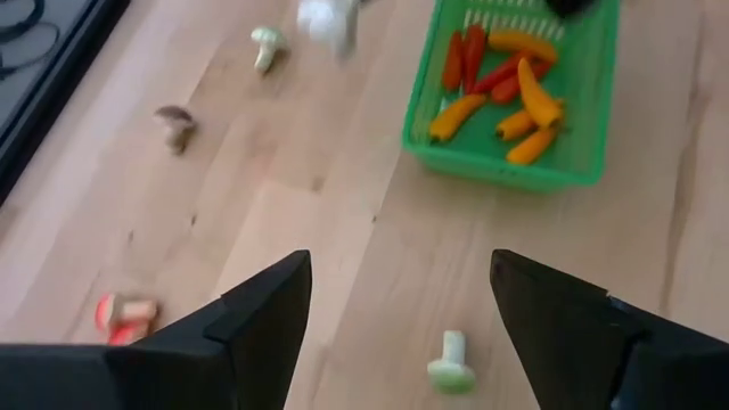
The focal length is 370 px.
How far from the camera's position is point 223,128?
0.301 m

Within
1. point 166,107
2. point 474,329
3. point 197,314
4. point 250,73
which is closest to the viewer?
point 197,314

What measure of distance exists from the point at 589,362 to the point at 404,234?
19.4cm

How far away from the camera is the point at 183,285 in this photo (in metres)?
0.265

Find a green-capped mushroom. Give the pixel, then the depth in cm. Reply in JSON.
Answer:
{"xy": [451, 363], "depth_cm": 21.0}

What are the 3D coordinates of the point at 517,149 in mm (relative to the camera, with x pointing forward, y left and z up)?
(251, -102, 40)

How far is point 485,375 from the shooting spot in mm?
227

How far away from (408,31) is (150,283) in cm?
28.4

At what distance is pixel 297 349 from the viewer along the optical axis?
0.309 ft

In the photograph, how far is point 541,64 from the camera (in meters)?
0.276

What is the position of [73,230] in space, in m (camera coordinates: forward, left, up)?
(0.288, 0.232, -0.017)

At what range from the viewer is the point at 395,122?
286 millimetres

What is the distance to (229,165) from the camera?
290 millimetres

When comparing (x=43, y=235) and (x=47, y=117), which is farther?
(x=47, y=117)

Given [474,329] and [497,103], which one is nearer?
[474,329]

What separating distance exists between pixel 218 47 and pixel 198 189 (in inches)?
5.31

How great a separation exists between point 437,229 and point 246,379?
20.5 cm

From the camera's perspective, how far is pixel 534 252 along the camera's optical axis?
0.246 m
